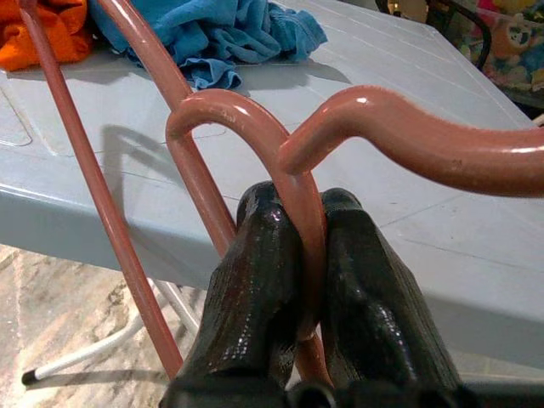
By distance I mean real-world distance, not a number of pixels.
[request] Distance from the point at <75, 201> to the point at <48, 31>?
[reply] The real-world distance between the point at <48, 31> and the point at <75, 201> is approximately 162 millimetres.
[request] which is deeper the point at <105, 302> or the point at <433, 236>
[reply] Of the point at <105, 302> and the point at <433, 236>, the one with the larger depth is the point at <105, 302>.
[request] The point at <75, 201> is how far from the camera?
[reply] The point at <75, 201> appears at a camera distance of 155 millimetres.
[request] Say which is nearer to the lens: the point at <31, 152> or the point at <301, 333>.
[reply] Comparing the point at <31, 152> with the point at <301, 333>, the nearer to the camera is the point at <301, 333>.
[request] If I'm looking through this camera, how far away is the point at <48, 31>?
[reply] From the viewpoint of this photo, the point at <48, 31> is 241 millimetres away.
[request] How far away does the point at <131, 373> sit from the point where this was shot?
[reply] The point at <131, 373> sits 771 millimetres from the camera.
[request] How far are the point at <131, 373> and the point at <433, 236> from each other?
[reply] A string stretched from the point at <131, 373> to the point at <433, 236> would measure 801 millimetres.
